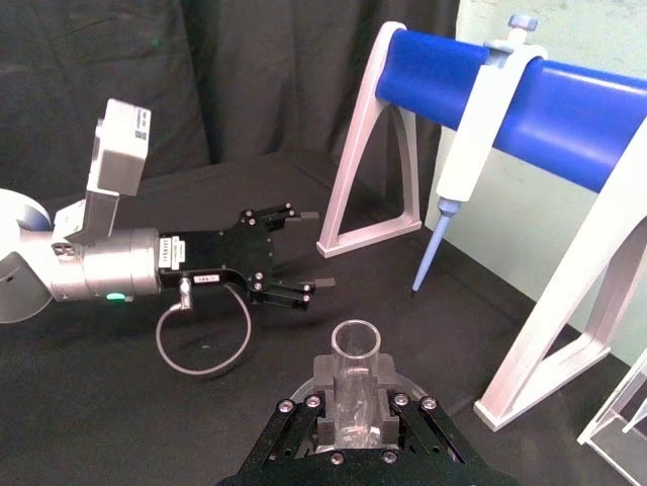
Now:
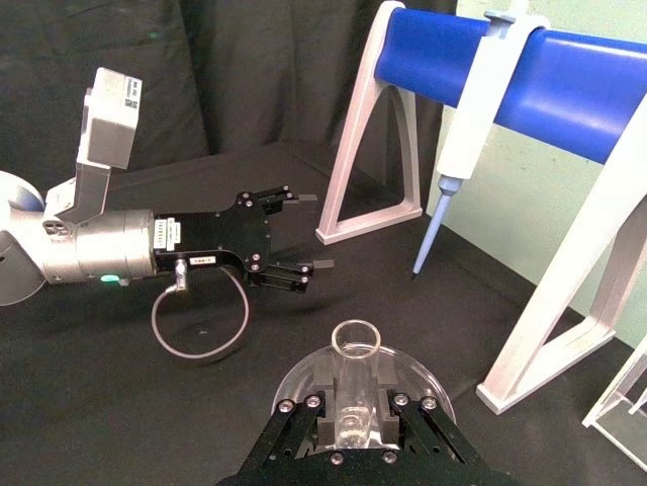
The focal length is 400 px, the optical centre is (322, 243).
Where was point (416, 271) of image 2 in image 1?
[415, 288]
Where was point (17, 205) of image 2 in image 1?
[26, 224]
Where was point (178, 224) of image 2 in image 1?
[183, 242]
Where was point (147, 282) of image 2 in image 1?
[151, 299]
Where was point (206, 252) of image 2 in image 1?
[210, 271]
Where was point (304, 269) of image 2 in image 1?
[306, 288]
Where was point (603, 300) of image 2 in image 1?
[598, 317]
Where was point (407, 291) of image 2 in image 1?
[407, 306]
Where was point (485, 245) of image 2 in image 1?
[484, 255]
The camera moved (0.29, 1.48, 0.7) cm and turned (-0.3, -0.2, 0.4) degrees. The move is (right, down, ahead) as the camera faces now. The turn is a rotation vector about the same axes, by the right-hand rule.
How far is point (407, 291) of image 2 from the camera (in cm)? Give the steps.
Same point in image 1: (407, 306)
Lens distortion: small
Without the rotation = (407, 306) rotated by (0.3, 0.2, -0.4) degrees = (409, 303)
Disparity in y = 303 - 291 = 12 px
Pixels from centre = 303 - 243 = 60 px
Depth = (focal length · move down - pixels from centre · move ahead) / disparity = (400 · 1.48 - 60 · 0.7) / 12 = (592 - 42) / 12 = 550 / 12 = 45.8 cm
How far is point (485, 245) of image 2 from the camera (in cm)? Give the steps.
Same point in image 1: (484, 255)
Lens distortion: small
Without the rotation = (484, 255) rotated by (0.3, 0.2, -0.4) degrees = (486, 252)
Disparity in y = 252 - 245 = 7 px, too small to triangulate
Depth ≈ 89.2 cm
